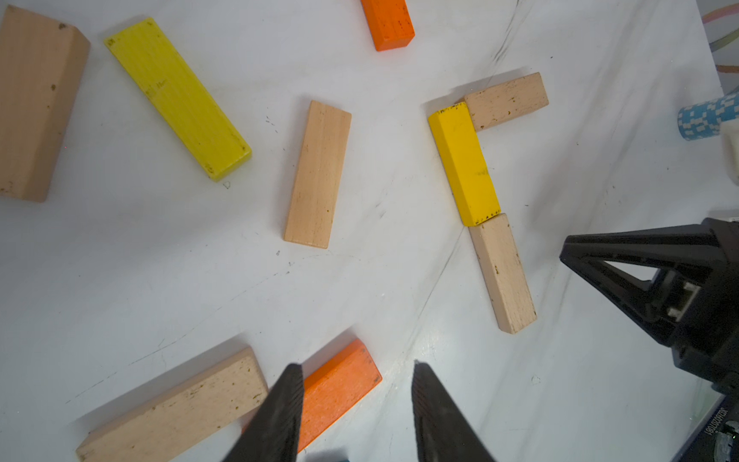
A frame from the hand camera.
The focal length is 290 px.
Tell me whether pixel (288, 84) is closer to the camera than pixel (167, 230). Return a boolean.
False
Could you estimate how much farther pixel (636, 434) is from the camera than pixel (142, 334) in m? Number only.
0.152
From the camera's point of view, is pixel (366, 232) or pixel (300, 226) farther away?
pixel (366, 232)
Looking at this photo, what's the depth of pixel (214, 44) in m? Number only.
0.178
